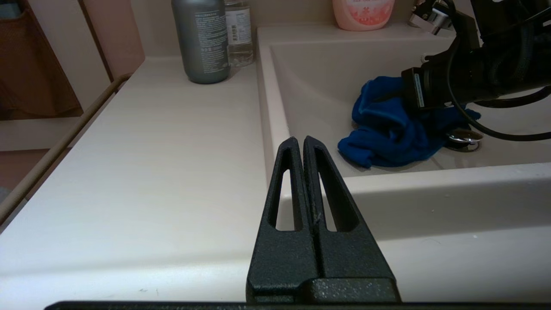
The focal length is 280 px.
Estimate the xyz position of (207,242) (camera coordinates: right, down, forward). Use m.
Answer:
(-0.057, 0.067, 0.230)

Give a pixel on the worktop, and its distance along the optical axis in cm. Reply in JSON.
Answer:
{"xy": [150, 150], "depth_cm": 32.5}

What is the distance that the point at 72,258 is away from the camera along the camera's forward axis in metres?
0.220

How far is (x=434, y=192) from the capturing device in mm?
198

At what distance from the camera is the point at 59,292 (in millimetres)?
199

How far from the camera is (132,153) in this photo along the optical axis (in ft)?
1.055

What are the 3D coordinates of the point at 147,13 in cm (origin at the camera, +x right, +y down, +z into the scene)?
(-23.4, -26.4, 50.3)

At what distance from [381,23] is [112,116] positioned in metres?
0.465

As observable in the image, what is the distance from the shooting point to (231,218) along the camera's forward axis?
9.84 inches

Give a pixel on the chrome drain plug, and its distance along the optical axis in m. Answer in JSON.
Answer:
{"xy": [462, 139], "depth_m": 0.426}

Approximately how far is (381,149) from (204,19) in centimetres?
29.8

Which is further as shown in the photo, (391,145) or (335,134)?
(335,134)

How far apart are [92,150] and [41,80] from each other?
0.352 metres

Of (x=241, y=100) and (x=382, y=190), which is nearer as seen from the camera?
(x=382, y=190)

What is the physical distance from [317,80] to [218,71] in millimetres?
163

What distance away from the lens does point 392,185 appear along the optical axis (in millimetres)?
193

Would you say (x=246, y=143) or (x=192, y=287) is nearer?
(x=192, y=287)

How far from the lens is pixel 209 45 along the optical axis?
1.366 feet

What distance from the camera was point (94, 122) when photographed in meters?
0.369
